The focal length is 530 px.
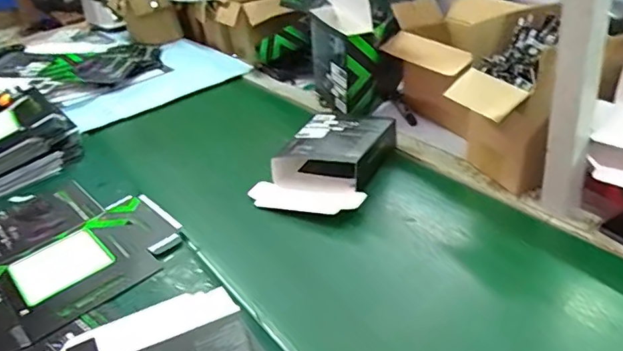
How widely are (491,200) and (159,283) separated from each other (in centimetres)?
50.4

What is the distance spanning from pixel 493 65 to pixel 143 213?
599mm

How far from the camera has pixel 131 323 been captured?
63.6cm

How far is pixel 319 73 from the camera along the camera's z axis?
117.0 centimetres

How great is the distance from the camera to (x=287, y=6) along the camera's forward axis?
134.0 centimetres

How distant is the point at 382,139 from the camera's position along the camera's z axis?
0.930m

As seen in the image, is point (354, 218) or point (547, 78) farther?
point (354, 218)

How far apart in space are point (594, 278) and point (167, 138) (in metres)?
0.878

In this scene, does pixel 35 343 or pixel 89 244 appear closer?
pixel 35 343

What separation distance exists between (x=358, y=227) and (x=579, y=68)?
372mm

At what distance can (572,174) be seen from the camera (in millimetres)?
709

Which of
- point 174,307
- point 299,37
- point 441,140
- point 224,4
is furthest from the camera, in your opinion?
point 224,4

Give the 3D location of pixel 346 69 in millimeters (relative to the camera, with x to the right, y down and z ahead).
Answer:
(68, -209, 1036)

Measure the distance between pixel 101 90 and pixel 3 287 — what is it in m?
0.677

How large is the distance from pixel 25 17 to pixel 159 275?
1838 mm

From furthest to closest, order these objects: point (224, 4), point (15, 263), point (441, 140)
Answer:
point (224, 4) > point (441, 140) > point (15, 263)

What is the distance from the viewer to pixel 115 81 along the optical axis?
1.341 metres

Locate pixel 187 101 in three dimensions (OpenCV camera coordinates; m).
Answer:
(-0.294, -0.177, 1.265)

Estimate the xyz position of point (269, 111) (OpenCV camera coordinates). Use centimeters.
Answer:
(-9.9, -15.2, 125.2)

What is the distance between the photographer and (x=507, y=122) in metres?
0.753

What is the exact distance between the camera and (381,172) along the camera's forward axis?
35.34 inches

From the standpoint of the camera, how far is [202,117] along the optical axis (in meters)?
1.245

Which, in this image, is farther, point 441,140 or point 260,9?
point 260,9
